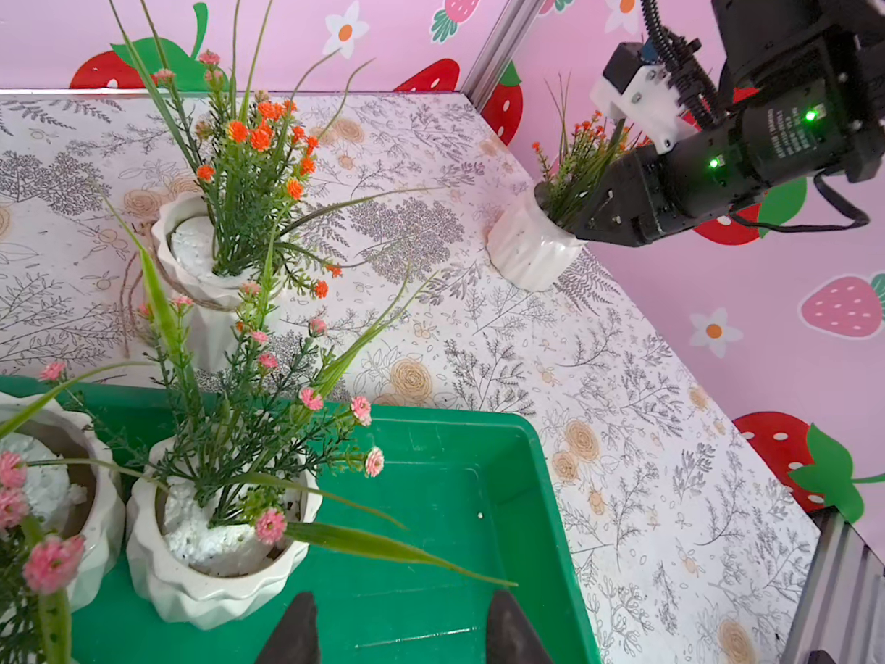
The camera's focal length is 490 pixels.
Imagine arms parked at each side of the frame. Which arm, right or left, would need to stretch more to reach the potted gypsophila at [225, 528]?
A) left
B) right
B)
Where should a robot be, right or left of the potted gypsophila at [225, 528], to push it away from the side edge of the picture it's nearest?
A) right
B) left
B)
